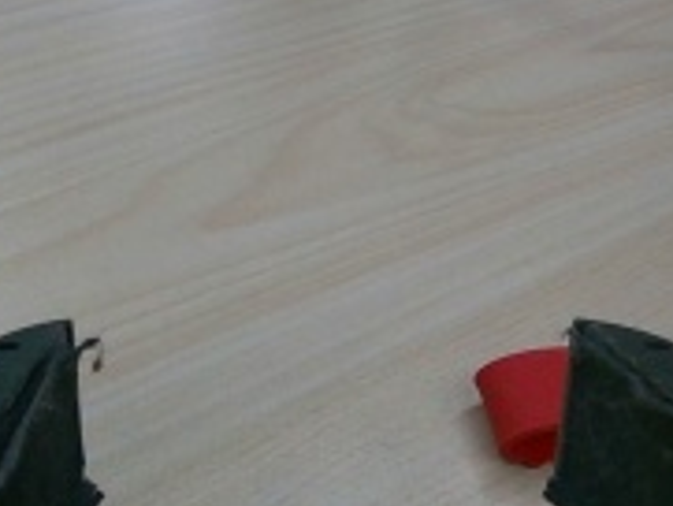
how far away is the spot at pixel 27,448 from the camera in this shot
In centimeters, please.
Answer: 7.2
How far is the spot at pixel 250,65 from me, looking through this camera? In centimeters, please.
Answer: 24.6
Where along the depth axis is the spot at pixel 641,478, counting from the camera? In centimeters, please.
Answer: 8.2
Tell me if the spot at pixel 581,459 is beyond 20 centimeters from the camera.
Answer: Nope.
